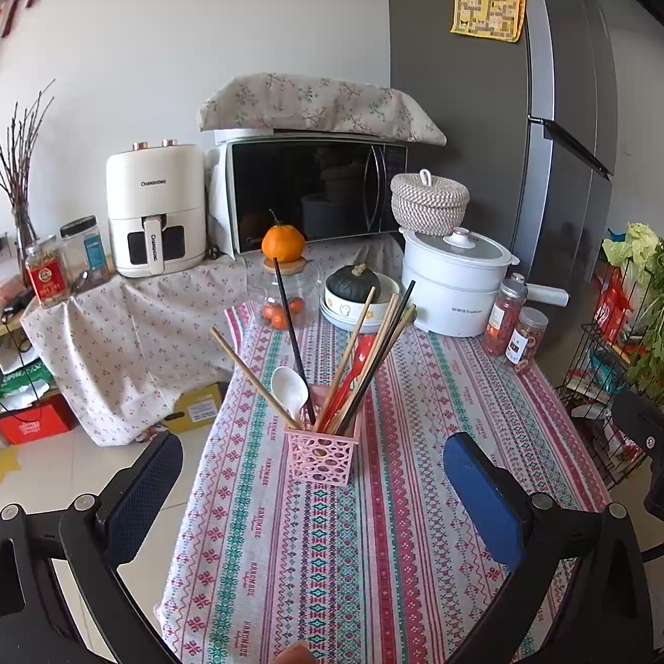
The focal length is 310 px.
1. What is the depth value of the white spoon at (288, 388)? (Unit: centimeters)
About 31.1 centimeters from the camera.
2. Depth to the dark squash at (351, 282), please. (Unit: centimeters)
Roughly 58.9 centimeters.
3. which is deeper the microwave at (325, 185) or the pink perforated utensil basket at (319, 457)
The more distant is the microwave.
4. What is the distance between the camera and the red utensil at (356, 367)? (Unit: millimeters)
Roughly 352 millimeters from the viewpoint.
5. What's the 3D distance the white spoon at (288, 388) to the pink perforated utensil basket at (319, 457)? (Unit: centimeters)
I'd say 9.0 centimeters.
